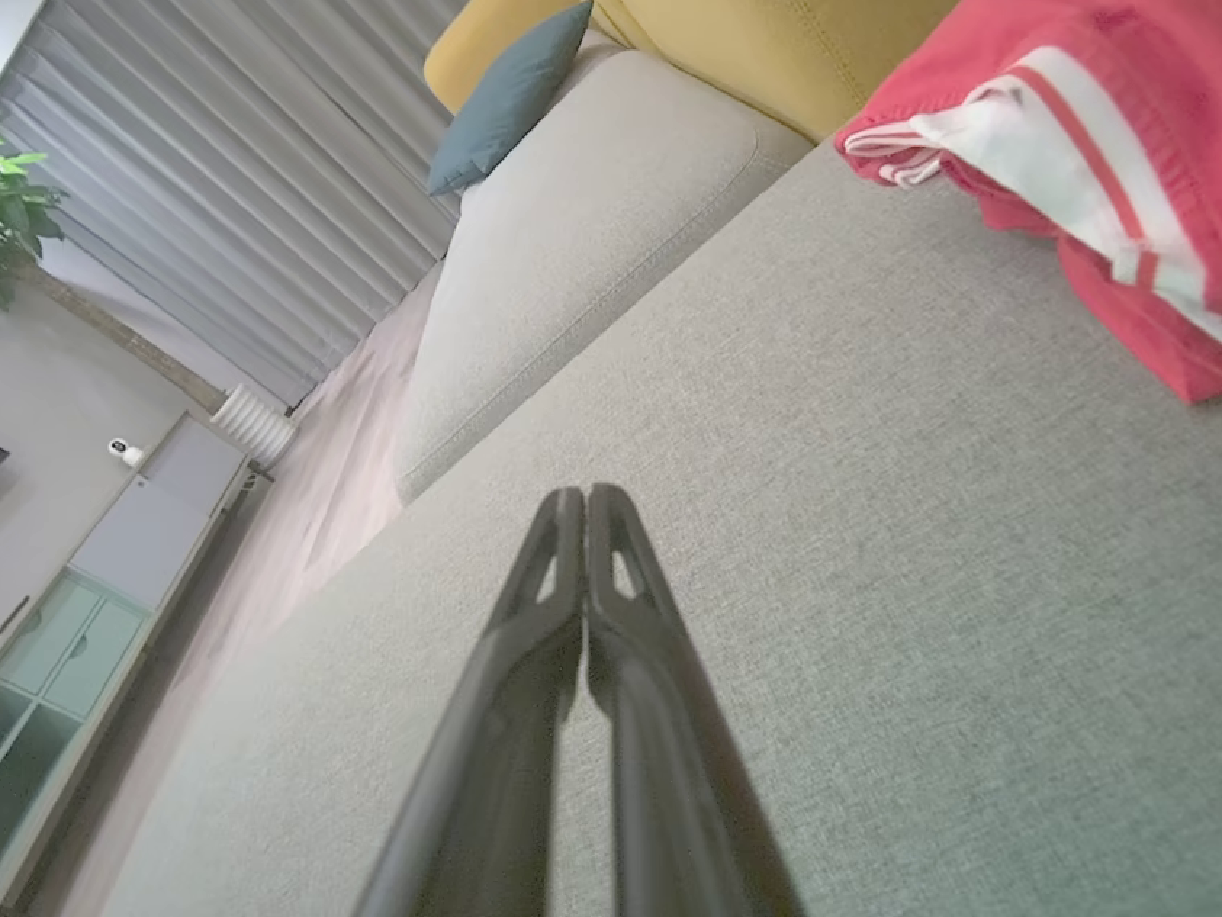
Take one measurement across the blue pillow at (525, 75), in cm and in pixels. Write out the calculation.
Real span ≈ 52.6 cm
Endpoints: (449, 191), (572, 6)
Apparent span = √((572 - 449)² + (191 - 6)²) = 222 px
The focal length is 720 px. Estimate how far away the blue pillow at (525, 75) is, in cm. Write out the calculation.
Distance = focal length · real span / apparent span = 720 · 52.6 / 222 = 170.6 cm
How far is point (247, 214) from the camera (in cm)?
379.8
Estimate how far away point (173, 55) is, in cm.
337.6
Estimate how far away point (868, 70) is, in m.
0.534
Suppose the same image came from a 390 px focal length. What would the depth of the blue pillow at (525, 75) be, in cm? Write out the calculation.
Distance = focal length · real span / apparent span = 390 · 52.6 / 222 = 92.4 cm
